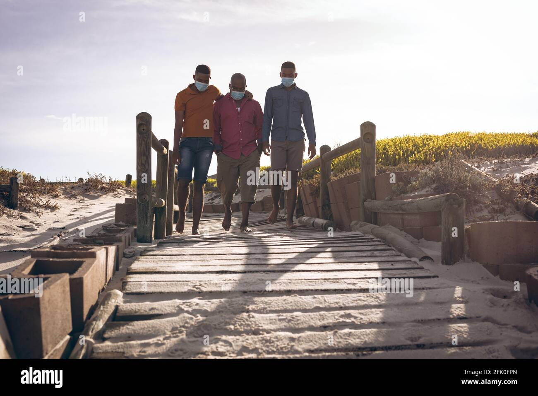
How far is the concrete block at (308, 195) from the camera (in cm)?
830.5
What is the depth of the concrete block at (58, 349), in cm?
210.2
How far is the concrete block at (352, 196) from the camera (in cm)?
599.2
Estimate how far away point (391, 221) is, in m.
4.781
